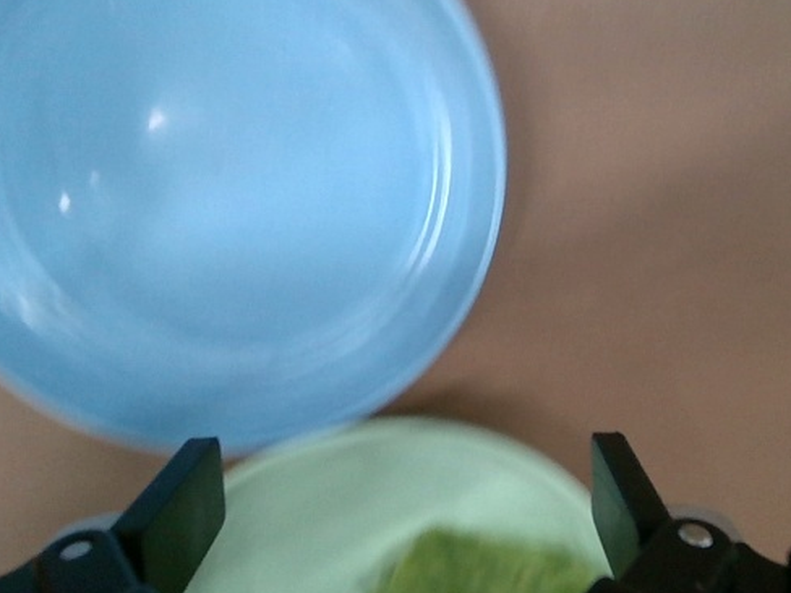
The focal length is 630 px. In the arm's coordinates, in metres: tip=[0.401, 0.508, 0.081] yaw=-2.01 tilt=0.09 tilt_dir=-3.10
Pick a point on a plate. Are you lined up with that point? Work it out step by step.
Plate: at (218, 135)
Spot straight below the gripper: (411, 349)
Offset right in the image ≈ -0.068 m
Offset up in the image ≈ 0.075 m
Image right, in the arm's axes = (cos(yaw), sin(yaw)) = (cos(-2.01), sin(-2.01)) = (-0.425, -0.905)
Image up, in the arm's axes = (-sin(yaw), cos(yaw)) = (0.905, -0.425)
Move = offset right × image right + offset up × image up = -0.068 × (-0.425, -0.905) + 0.075 × (0.905, -0.425) = (0.097, 0.030) m
Target = tip + move = (0.401, 0.508) + (0.097, 0.030) = (0.498, 0.538) m
Length of the move = √(0.097² + 0.030²) = 0.102 m
Lined up (within 0.02 m)? 0.102 ≥ 0.02, so no
